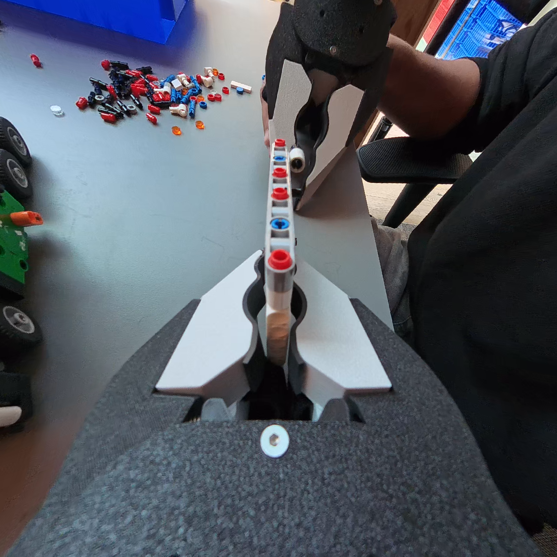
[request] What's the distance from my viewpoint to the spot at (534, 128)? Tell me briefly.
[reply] The estimated depth of the spot at (534, 128) from the camera is 0.224 m.
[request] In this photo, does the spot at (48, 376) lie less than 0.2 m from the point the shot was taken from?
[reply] yes
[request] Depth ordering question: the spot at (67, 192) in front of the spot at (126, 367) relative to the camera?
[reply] no
